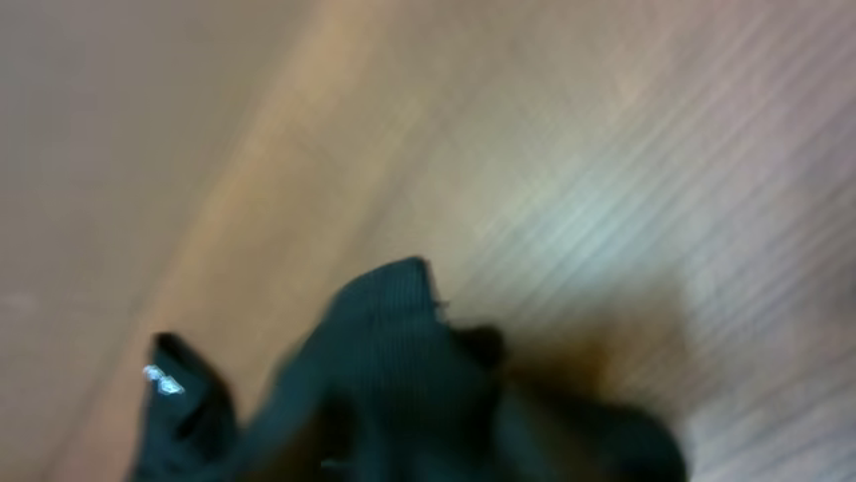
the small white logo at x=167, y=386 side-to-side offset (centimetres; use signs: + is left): +25.1
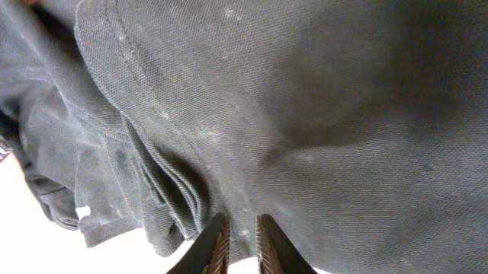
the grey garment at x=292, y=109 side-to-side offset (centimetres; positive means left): -2.1
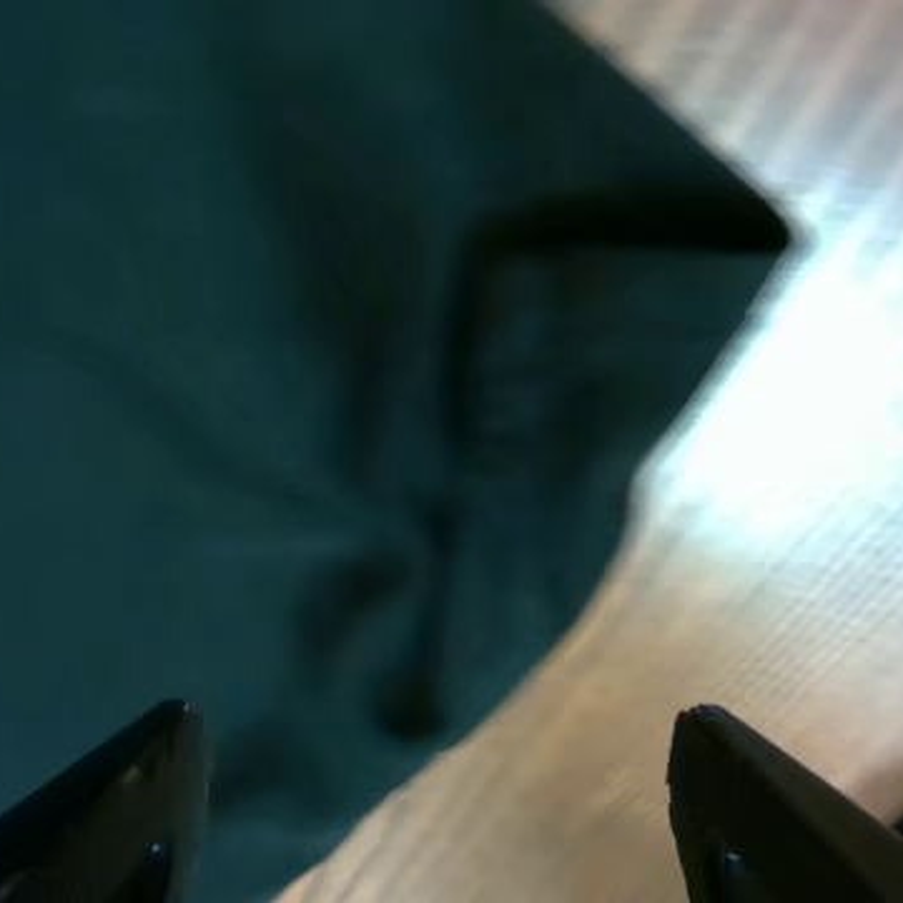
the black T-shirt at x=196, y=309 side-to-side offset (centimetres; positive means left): +4.5
